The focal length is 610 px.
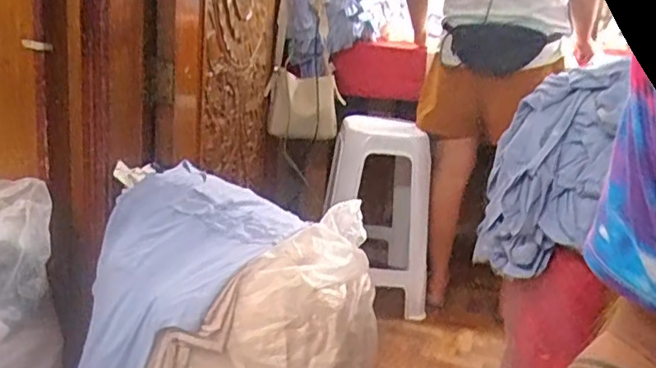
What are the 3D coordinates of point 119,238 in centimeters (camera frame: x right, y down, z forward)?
(-39.8, 10.4, 115.7)

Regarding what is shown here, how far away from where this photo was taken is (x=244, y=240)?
1.16 m

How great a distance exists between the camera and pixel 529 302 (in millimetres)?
1213

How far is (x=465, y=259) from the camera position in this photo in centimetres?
208.1

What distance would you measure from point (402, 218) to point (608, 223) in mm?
2056

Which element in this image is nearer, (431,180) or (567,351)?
(567,351)

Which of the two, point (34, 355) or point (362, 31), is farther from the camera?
point (362, 31)

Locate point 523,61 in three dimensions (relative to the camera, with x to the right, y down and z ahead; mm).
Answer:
(573, -361, 1778)

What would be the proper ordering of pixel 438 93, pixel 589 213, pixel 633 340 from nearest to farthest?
pixel 633 340 < pixel 589 213 < pixel 438 93

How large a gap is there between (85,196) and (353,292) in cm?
57.1

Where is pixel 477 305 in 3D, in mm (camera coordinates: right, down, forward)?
(505, 411, 2050)

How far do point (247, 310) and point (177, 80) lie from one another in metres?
0.63

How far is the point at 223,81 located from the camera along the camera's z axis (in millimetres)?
1645

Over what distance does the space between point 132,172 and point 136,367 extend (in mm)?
421

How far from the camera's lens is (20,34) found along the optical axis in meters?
1.05

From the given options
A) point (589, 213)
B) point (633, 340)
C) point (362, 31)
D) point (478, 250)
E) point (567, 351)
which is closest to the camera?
point (633, 340)

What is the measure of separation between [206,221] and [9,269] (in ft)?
1.15

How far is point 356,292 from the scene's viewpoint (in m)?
1.14

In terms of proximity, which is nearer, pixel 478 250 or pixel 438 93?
pixel 478 250

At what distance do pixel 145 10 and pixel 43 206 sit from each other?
1.664ft

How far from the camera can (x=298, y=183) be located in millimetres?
2559

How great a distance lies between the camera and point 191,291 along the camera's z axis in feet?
3.34

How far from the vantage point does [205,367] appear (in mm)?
1029
